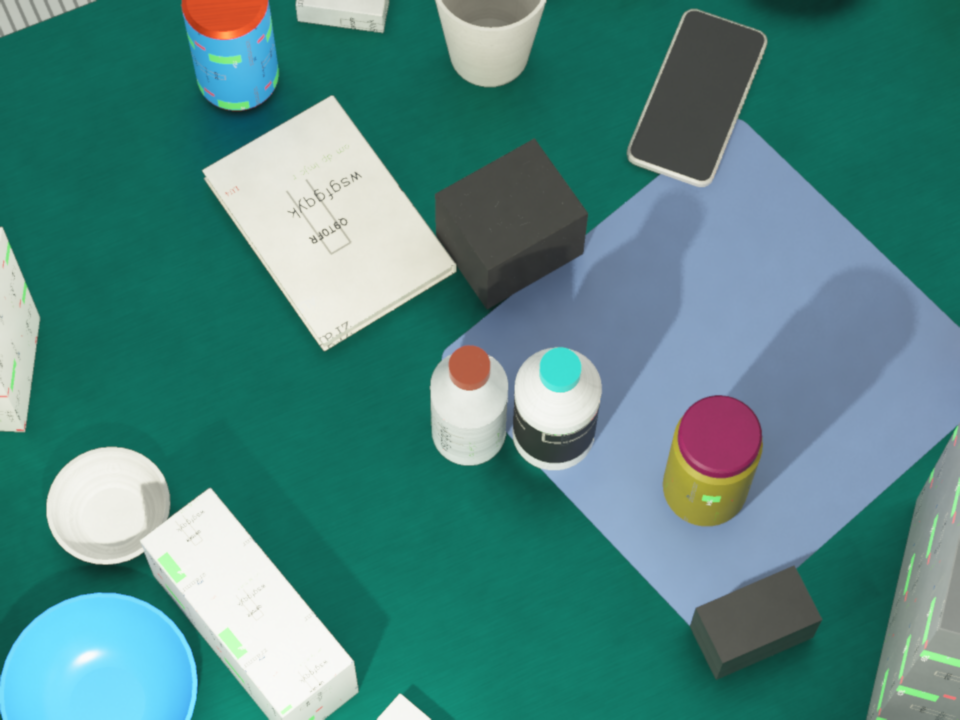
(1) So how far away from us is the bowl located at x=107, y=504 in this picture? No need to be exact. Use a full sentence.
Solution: The camera is separated from the bowl located at x=107, y=504 by 1.8 metres.
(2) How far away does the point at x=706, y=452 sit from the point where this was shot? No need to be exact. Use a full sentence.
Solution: The point at x=706, y=452 sits 1.7 metres from the camera.
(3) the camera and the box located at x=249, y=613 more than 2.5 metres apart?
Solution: no
